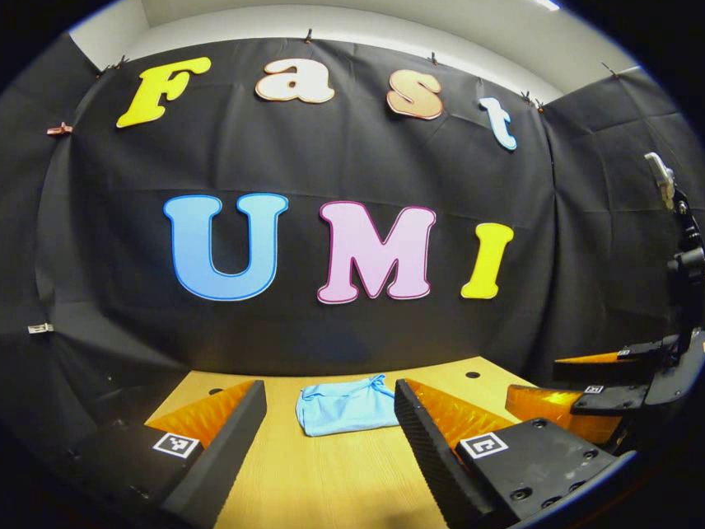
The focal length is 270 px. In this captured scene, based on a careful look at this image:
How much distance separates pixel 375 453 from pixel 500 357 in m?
0.765

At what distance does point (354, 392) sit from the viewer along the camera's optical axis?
71.6 cm

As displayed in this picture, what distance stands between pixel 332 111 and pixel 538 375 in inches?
54.85

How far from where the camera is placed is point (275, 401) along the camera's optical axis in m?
0.635

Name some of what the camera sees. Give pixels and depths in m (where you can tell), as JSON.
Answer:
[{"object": "wooden table", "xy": [316, 492]}, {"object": "light blue shirt", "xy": [345, 404], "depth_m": 0.647}]

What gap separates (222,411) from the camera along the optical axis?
9.5cm

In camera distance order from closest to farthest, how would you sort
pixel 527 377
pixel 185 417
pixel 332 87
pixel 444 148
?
pixel 185 417 < pixel 332 87 < pixel 444 148 < pixel 527 377

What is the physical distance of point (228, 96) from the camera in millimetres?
565

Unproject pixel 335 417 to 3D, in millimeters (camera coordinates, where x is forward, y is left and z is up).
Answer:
(580, 38, -446)

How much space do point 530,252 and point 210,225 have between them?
43.68 inches

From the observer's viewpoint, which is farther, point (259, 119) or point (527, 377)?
point (527, 377)

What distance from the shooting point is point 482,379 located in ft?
2.476

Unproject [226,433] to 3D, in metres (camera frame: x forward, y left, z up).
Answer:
(0.075, 0.049, -0.076)

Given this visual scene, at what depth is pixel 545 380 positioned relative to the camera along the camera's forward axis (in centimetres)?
81.4

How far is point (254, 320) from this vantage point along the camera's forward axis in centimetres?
69.3

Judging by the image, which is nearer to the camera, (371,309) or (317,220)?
(317,220)

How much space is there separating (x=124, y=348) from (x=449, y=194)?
1166mm

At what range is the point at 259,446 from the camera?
426 mm
